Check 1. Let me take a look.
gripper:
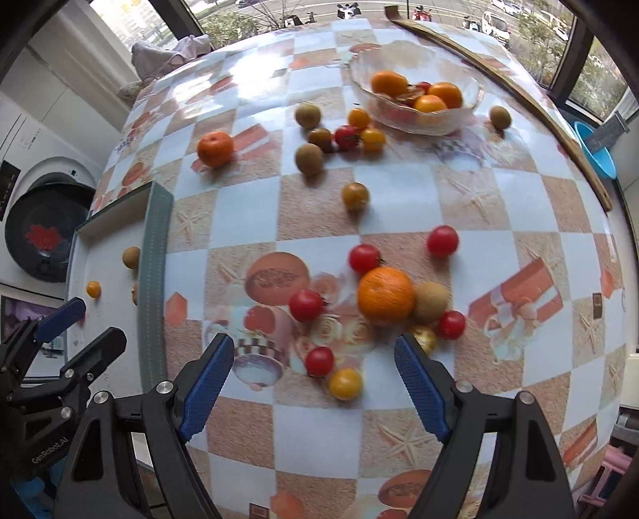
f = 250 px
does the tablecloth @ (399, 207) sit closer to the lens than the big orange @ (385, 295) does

No.

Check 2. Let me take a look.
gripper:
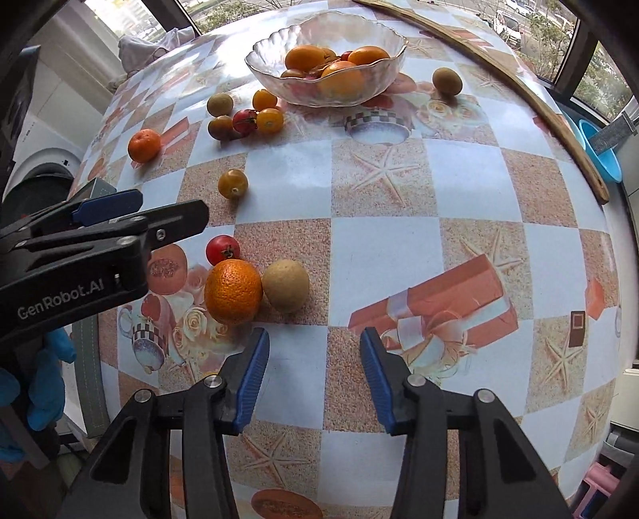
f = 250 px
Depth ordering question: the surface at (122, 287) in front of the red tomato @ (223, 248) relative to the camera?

Yes.

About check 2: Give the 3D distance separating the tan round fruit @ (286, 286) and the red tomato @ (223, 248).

Approx. 48 mm.

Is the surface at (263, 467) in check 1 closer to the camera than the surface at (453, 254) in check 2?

No.

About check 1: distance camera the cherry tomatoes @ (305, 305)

Approx. 158 mm.

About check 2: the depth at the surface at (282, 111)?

Approx. 175 mm.

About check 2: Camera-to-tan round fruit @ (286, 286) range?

Approx. 121 mm.

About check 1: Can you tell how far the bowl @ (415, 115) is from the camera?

Approx. 150 mm.

